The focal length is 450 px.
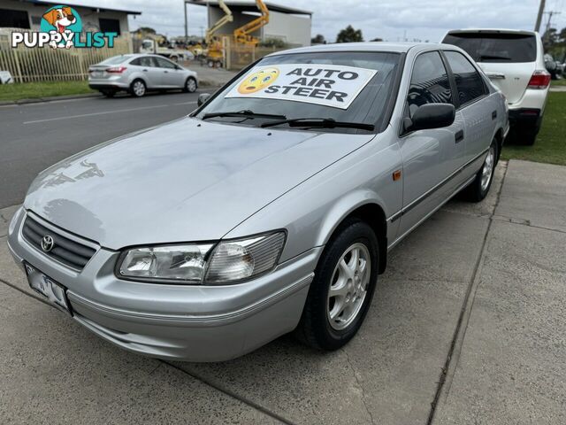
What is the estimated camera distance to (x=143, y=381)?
2217 mm

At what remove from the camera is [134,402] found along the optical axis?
2.08 metres

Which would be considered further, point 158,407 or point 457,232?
point 457,232

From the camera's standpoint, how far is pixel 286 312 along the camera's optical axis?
1952 mm

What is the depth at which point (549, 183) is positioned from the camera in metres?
5.45

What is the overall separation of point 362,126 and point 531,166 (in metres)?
4.71

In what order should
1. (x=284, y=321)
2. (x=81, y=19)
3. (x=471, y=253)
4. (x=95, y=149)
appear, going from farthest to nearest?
(x=81, y=19) → (x=471, y=253) → (x=95, y=149) → (x=284, y=321)

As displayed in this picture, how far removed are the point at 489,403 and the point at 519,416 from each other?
0.42 feet

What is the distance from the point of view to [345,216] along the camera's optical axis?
2.15 meters

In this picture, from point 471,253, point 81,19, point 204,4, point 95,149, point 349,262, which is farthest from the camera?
point 204,4

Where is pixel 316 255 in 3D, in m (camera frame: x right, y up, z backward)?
(0.15, -0.19, -2.00)

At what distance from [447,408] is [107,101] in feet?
46.7

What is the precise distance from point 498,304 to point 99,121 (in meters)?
9.20

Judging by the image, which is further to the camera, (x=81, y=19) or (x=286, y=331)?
(x=81, y=19)

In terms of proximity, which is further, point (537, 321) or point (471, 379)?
point (537, 321)

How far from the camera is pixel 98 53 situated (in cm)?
2033

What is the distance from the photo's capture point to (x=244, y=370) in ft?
7.50

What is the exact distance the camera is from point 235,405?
2.06 m

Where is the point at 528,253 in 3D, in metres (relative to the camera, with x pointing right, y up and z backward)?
(1.96, -0.33, -3.58)

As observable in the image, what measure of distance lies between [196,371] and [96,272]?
0.80 meters

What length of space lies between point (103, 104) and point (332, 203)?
1292 centimetres

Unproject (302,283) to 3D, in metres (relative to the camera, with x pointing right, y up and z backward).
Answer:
(0.08, -0.31, -1.96)

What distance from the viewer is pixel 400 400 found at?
2.07 m
